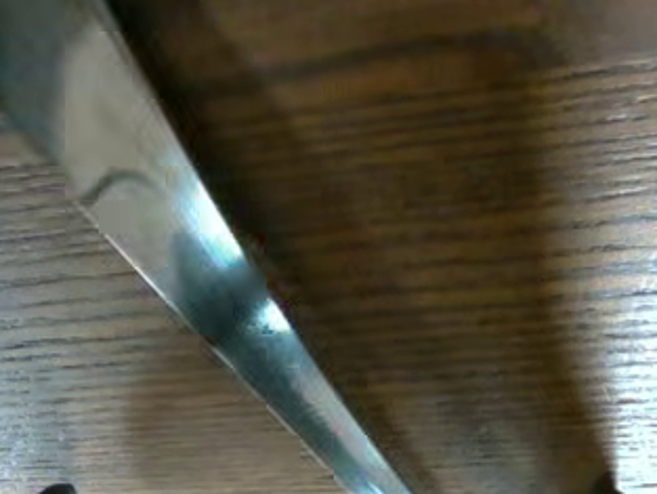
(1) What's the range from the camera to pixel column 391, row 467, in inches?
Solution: The distance from the camera to pixel column 391, row 467 is 3.8 inches.
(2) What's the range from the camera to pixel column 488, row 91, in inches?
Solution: The distance from the camera to pixel column 488, row 91 is 3.0 inches.
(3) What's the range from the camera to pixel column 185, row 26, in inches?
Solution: The distance from the camera to pixel column 185, row 26 is 3.1 inches.
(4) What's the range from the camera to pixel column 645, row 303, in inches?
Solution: The distance from the camera to pixel column 645, row 303 is 3.3 inches.
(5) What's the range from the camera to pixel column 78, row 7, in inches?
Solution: The distance from the camera to pixel column 78, row 7 is 3.1 inches.
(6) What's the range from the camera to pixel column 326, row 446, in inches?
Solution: The distance from the camera to pixel column 326, row 446 is 3.8 inches.
